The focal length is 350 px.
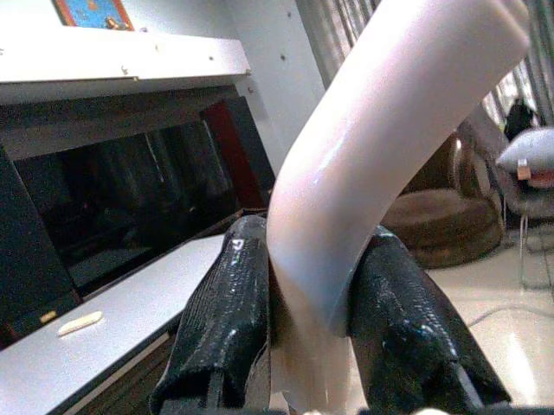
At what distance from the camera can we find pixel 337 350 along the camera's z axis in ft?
0.258

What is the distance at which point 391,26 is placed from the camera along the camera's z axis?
0.061m

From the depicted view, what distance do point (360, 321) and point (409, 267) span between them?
15mm

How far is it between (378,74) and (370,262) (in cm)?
3.6

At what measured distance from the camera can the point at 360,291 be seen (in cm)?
7.1

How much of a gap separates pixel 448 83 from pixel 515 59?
1.3 cm

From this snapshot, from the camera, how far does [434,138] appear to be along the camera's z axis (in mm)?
65

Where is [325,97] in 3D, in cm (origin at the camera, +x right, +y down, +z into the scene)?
(0.9, -2.1, 6.8)

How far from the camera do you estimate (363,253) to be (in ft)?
0.238

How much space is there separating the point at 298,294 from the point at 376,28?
52 millimetres

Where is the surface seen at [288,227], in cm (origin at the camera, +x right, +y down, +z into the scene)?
(0.2, 0.5, 6.8)

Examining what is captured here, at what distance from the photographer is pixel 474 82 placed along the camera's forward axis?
6.1 centimetres

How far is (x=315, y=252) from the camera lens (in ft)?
0.220

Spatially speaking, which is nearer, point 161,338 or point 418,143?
point 418,143

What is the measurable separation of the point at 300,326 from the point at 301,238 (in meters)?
0.020

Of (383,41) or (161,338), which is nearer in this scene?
(383,41)

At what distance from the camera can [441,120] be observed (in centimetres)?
6.3

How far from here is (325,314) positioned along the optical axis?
7.2 cm

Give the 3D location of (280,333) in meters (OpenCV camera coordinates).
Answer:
(0.001, 0.028, 0.076)

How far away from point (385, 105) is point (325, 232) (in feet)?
0.082
